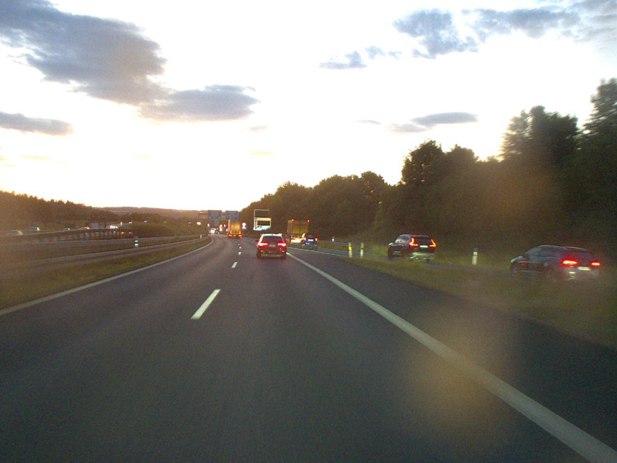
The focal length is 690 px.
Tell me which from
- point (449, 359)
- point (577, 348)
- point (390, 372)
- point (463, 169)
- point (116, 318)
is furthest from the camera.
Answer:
point (463, 169)

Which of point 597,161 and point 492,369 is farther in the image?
point 597,161

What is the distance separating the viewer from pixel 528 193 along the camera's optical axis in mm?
45864

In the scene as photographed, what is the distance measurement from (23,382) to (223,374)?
2.04 metres

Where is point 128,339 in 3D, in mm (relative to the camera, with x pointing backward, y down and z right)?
(-9784, 1477, -2586)

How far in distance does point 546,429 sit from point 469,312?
26.9ft

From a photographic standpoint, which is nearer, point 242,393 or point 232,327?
point 242,393

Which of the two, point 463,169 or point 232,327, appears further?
point 463,169

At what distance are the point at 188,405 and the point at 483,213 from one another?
4869 centimetres

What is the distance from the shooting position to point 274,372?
7530mm

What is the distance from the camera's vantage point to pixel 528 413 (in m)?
6.01

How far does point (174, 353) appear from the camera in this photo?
8.64 metres

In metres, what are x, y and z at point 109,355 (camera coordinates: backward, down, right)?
(-8.45, 1.47, -2.47)

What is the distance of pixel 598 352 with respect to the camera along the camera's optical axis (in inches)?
358

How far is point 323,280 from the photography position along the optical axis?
22850 millimetres

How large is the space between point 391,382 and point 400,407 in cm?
92

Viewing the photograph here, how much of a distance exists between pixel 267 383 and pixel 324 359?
1.49 m

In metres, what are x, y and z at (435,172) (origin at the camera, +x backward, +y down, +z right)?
(-66.79, -5.43, 12.22)

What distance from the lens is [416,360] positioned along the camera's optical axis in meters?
8.37

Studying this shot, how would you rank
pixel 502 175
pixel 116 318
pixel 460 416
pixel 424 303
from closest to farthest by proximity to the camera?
pixel 460 416, pixel 116 318, pixel 424 303, pixel 502 175

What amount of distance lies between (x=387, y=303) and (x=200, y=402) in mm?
9463

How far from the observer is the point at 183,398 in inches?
250

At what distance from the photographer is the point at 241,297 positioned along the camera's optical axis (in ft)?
53.0
